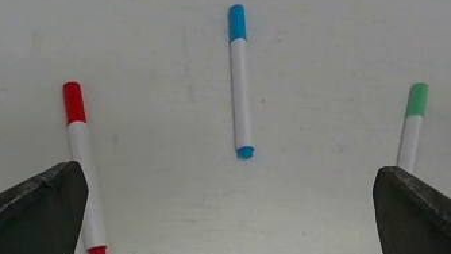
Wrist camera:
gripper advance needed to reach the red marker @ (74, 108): 15.4 cm
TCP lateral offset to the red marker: left: 11.4 cm
